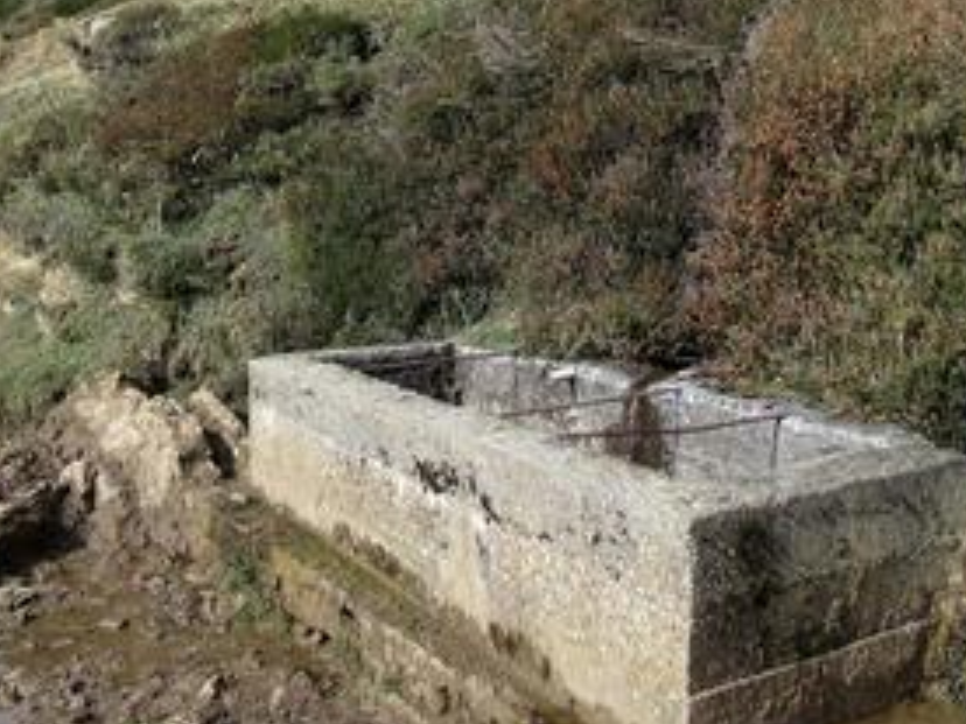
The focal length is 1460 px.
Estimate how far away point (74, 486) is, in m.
8.418
